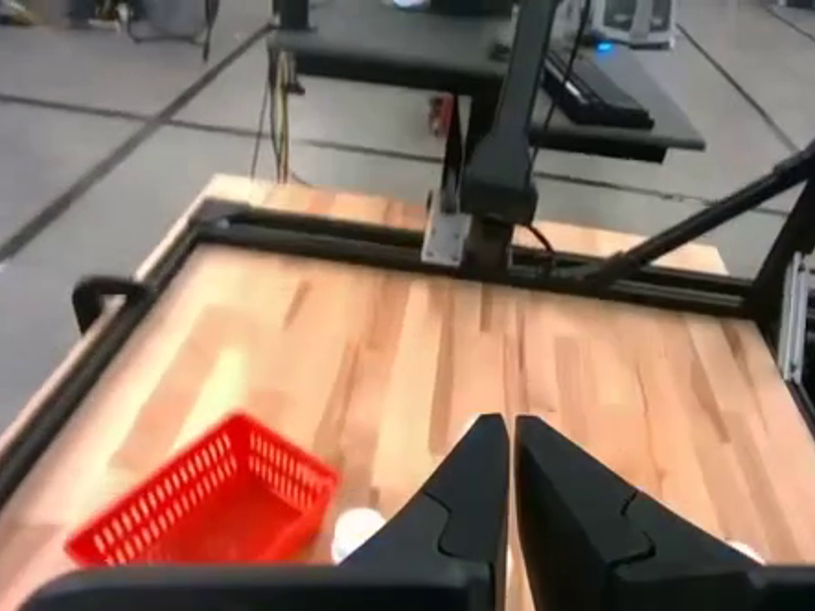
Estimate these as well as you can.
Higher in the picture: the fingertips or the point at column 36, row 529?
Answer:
The fingertips.
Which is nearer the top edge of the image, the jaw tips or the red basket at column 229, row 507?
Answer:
The jaw tips.
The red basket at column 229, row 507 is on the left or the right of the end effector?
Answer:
Left.
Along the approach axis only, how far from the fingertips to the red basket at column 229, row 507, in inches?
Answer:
12.5 inches.
